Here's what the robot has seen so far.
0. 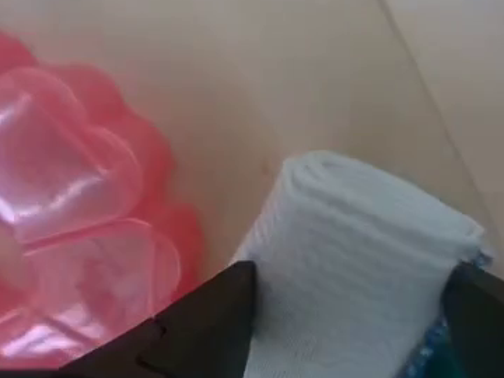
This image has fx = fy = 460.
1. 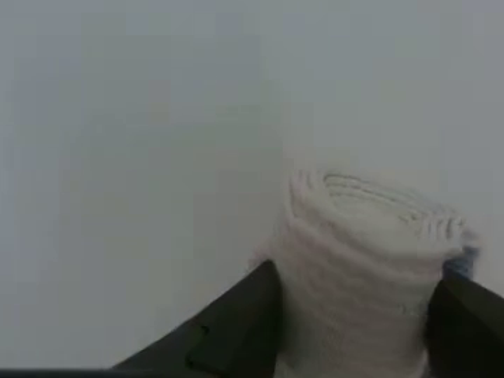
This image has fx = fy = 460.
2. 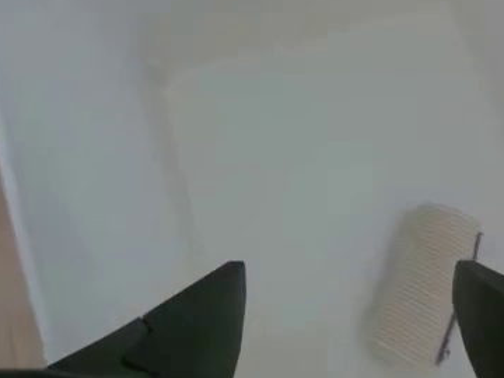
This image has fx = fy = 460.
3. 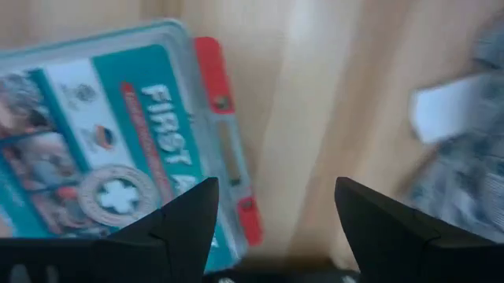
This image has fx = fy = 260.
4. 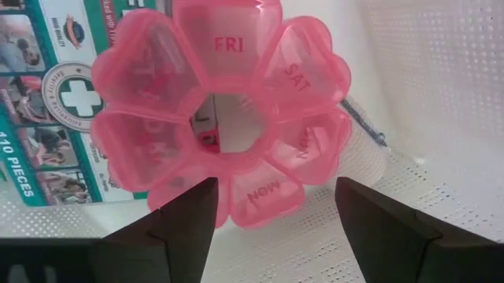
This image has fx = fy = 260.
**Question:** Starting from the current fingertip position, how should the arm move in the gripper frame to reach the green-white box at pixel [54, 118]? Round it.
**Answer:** Left 11 cm, up 2 cm, forward 3 cm.

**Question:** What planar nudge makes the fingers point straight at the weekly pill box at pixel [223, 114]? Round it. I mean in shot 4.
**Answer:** Left 3 cm, up 2 cm.

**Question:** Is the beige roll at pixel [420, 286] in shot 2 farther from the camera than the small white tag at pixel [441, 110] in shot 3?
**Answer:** Yes.

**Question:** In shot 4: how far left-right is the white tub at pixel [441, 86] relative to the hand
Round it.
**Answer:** Right 11 cm.

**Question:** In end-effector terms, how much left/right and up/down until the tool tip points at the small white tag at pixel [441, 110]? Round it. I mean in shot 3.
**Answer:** Right 13 cm, up 1 cm.

